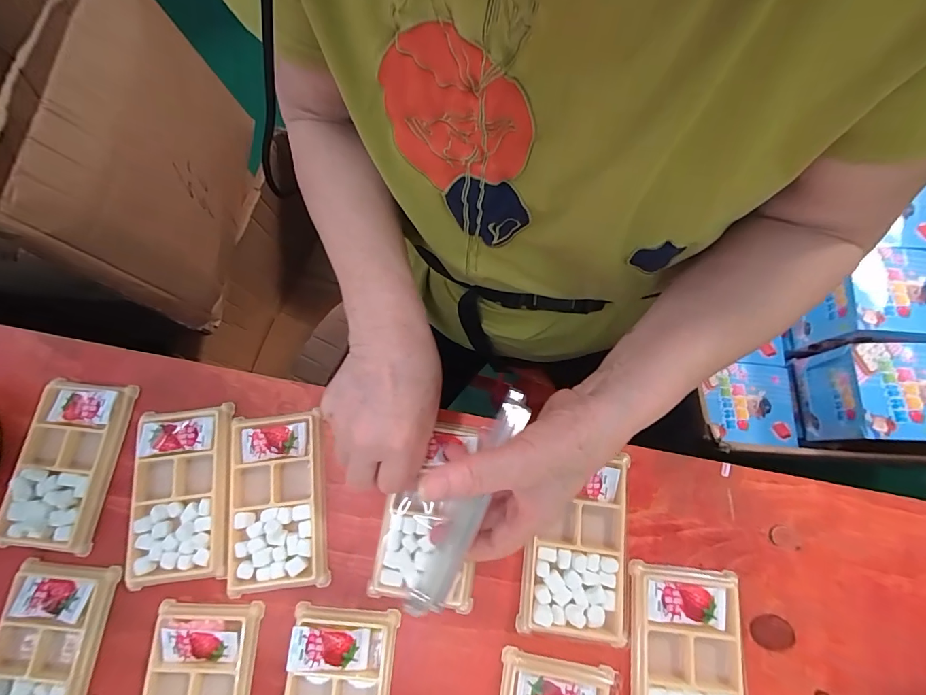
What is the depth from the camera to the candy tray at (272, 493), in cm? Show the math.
Opposite edges: (266, 416), (279, 588)
Actual size across the view ≈ 14.0 cm
Size in pixels = √((279 − 266)² + (588 − 416)²) = 172 px
Focal length ≈ 420 px
Distance from the camera = focal length × actual size / size in pixels = 420 × 14.0 / 172 = 34.2 cm
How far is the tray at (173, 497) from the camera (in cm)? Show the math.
Opposite edges: (184, 411), (174, 582)
Actual size across the view ≈ 14.0 cm
Size in pixels = √((184 − 174)² + (582 − 411)²) = 171 px
Distance from the camera = focal length × actual size / size in pixels = 420 × 14.0 / 171 = 34.4 cm
